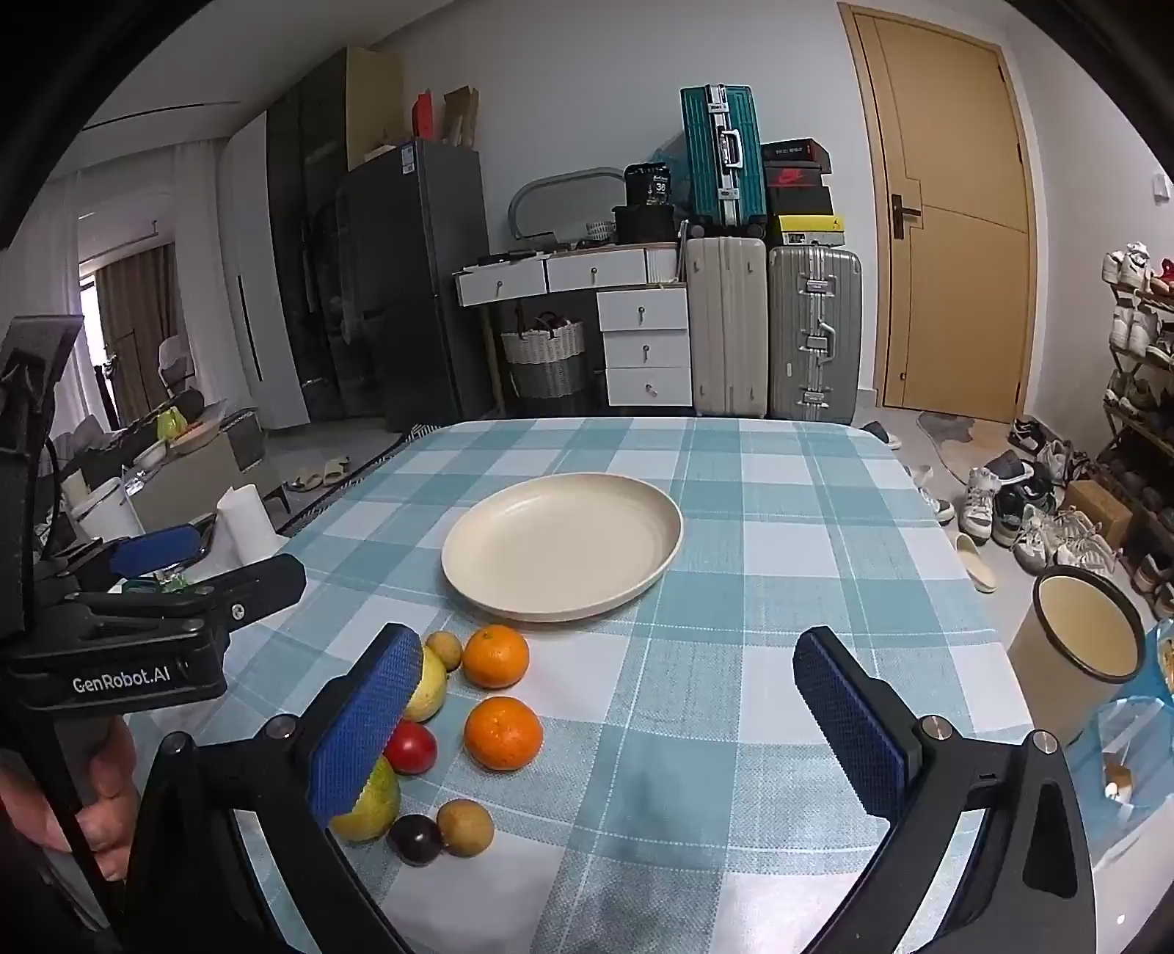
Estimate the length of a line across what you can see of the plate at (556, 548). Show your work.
True size ≈ 22.3 cm
Edge pixels: (443, 547), (679, 547)
Size in pixels = 679 − 443 = 236 px
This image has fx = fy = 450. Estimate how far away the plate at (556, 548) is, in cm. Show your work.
Depth = focal length × true size / size in pixels = 450 × 22.3 / 236 = 42.5 cm
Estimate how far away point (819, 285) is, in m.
1.667
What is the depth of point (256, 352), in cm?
260.7
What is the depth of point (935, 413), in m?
2.157
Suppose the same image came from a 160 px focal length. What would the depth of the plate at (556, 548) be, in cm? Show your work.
Depth = focal length × true size / size in pixels = 160 × 22.3 / 236 = 15.1 cm
